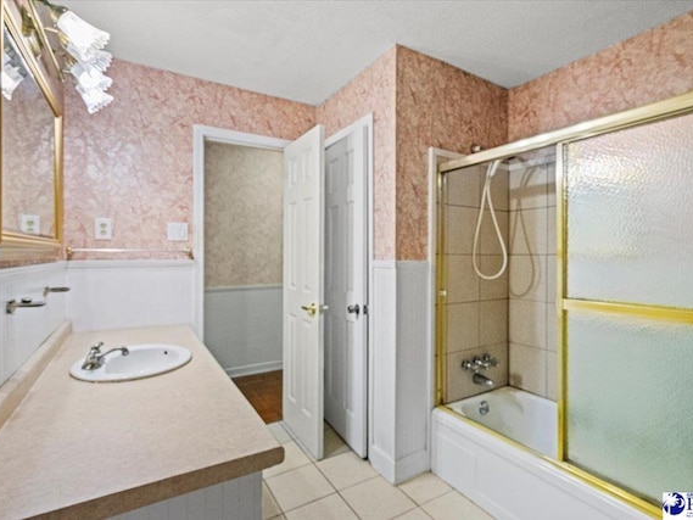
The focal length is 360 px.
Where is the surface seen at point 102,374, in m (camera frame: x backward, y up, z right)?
(-1.32, -0.41, -0.87)

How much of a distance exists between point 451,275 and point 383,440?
1005 mm

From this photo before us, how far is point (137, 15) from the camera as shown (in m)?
1.72

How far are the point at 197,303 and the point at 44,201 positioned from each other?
97 centimetres

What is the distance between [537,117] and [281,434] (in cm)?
266

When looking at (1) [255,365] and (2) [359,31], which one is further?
(1) [255,365]

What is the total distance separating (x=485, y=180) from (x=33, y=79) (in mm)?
2201

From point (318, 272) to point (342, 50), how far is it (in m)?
1.23

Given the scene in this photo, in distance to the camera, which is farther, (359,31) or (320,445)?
(320,445)

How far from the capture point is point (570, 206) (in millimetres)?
1506

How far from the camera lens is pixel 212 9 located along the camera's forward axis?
167 cm

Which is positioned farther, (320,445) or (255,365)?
(255,365)

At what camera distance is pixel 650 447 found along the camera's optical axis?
51.5 inches

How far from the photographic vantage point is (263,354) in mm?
3727

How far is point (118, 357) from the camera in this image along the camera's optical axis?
161cm

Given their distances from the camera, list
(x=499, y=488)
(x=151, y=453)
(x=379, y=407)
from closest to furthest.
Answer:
(x=151, y=453) < (x=499, y=488) < (x=379, y=407)

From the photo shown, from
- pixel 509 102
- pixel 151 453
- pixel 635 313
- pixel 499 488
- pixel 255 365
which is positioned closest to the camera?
pixel 151 453

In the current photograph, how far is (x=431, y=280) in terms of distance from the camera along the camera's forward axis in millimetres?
2036

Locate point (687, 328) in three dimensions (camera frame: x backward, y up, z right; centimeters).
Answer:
(-121, -23, 115)

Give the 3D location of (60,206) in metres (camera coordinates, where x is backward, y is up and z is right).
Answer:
(-1.78, 0.26, -1.37)

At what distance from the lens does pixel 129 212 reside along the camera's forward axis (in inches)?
83.7

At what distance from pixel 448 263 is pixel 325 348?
1082 millimetres

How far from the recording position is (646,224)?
1.32m
